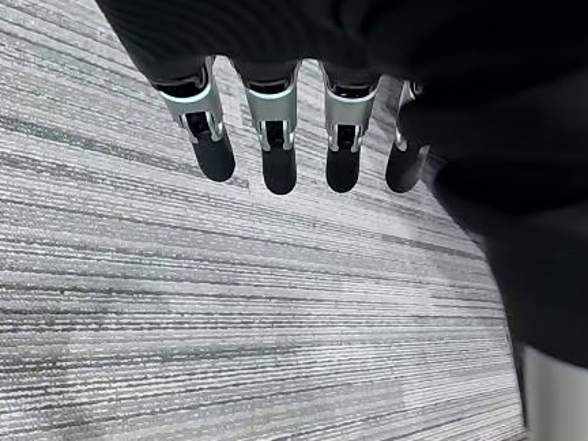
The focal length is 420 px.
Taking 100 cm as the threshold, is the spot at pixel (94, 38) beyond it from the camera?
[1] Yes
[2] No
[2]
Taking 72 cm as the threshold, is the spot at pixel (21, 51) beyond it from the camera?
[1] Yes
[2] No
[2]
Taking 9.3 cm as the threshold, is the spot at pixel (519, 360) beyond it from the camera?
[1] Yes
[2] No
[2]
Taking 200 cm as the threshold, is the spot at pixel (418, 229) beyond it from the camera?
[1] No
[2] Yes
[1]
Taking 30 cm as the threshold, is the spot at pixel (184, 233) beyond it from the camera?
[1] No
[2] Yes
[2]
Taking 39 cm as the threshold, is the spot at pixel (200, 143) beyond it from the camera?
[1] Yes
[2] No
[2]
